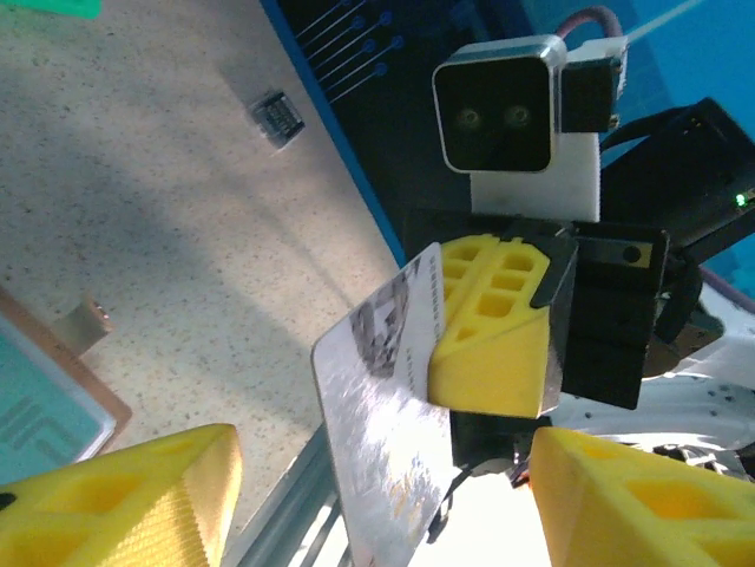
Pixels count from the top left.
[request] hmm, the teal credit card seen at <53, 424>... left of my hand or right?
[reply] left
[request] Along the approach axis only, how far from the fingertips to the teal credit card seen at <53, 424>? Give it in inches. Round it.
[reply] 3
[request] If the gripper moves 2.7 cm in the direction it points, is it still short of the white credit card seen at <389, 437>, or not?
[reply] No
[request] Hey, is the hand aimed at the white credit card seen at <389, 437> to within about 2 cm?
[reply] Yes
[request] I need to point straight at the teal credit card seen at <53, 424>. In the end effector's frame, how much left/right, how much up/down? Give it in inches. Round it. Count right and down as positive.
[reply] [-6, 3]
